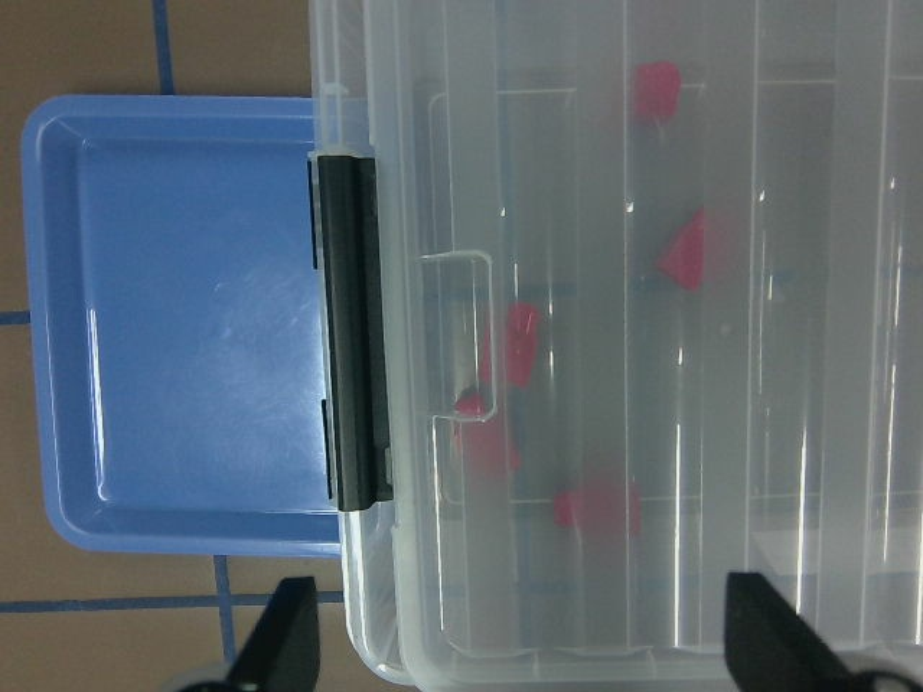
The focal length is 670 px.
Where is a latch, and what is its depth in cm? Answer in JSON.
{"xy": [354, 332], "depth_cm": 32.4}
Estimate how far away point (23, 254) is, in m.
0.501
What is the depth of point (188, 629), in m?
0.541
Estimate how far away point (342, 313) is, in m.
0.322
